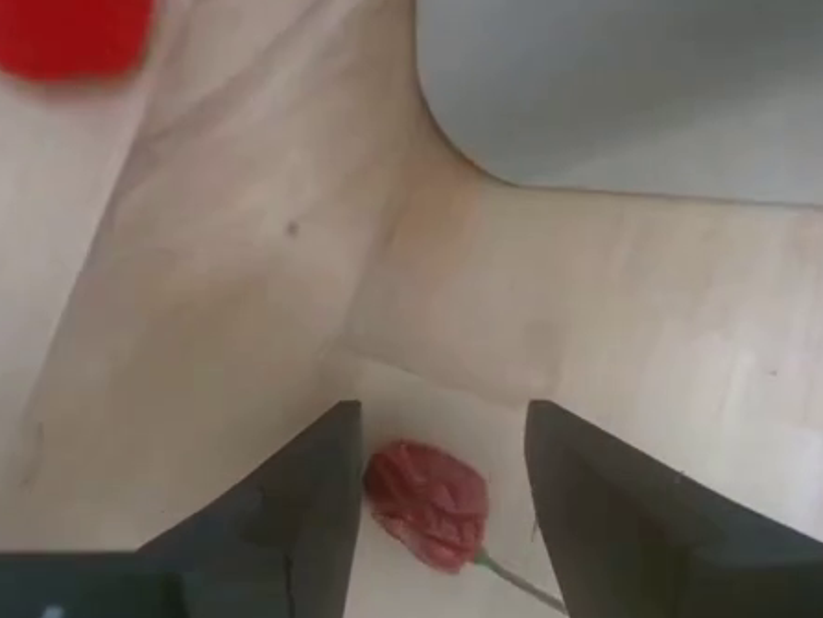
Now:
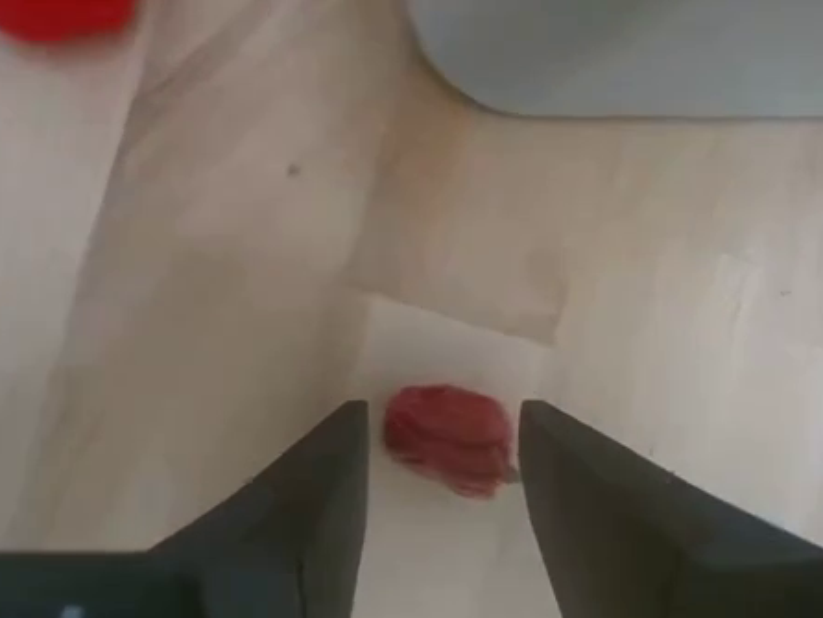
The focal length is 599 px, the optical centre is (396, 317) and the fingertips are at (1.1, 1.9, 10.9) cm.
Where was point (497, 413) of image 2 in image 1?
[479, 487]
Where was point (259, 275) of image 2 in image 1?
[250, 329]
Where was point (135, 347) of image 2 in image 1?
[115, 391]
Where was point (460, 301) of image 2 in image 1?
[455, 368]
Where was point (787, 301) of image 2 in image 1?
[774, 381]
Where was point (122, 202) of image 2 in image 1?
[115, 240]
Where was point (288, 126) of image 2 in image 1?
[290, 183]
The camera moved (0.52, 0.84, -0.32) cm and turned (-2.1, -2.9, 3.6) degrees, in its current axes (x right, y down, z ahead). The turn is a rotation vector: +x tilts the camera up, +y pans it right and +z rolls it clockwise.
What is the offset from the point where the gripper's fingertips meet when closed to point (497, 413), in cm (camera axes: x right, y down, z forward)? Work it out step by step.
In image 1: (479, 487)
Lens distortion: small
Corrected for the turn = (479, 487) rotated by (2.1, 2.9, -3.6) degrees = (519, 458)
Shift in y = 458 - 413 = 45 px
Pixels from centre = 458 - 317 = 141 px
Depth = (focal length × move down - pixels from centre × move ahead) / shift = (599 × 0.84 - 141 × (-0.32)) / 45 = (503.16 - (-45.12)) / 45 = 548.28 / 45 = 12.2 cm
Right of the camera = (x - centre x) × depth / focal length = (497 - 396) × 12.2 / 599 = 2.1 cm
Down from the camera = (y - centre y) × depth / focal length = (413 - 317) × 12.2 / 599 = 2.0 cm
Offset = (right, down, depth) - fingertips = (2.1, 2.0, 12.2) - (1.1, 1.9, 10.9) = (1.0, 0.1, 1.3) cm
Would the fingertips close on that exact spot? maybe
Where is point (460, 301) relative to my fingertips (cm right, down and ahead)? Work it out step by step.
In image 1: (455, 368)
Lens distortion: small
Corrected for the turn = (455, 368) rotated by (2.1, 2.9, -3.6) degrees = (488, 341)
Shift in y = 341 - 301 = 40 px
Pixels from centre = 341 - 317 = 24 px
Depth = (focal length × move down - pixels from centre × move ahead) / shift = (599 × 0.84 - 24 × (-0.32)) / 40 = (503.16 - (-7.68)) / 40 = 510.84 / 40 = 12.8 cm
Right of the camera = (x - centre x) × depth / focal length = (460 - 396) × 12.8 / 599 = 1.4 cm
Down from the camera = (y - centre y) × depth / focal length = (301 - 317) × 12.8 / 599 = -0.3 cm
Offset = (right, down, depth) - fingertips = (1.4, -0.3, 12.8) - (1.1, 1.9, 10.9) = (0.3, -2.2, 1.9) cm
Would the fingertips close on that exact spot? no
